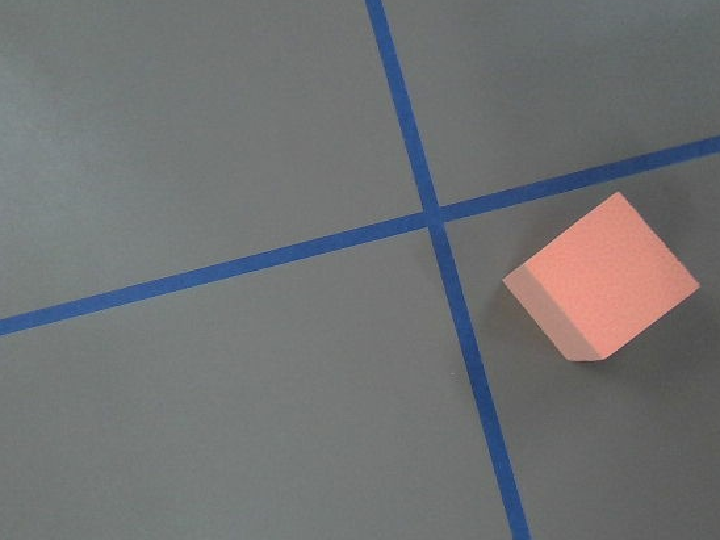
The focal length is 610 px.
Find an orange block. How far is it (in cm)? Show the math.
Position in the image: (601, 277)
Edge pixels: (542, 329), (659, 238)
Apparent size = √((659 - 542)² + (329 - 238)²) = 148 px
Physical size ≈ 7.9 cm
Depth = focal length × physical size / apparent size = 610 × 7.9 / 148 = 32.6 cm
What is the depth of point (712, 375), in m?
0.353
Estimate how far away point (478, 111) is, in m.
0.379
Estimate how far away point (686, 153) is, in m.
0.366
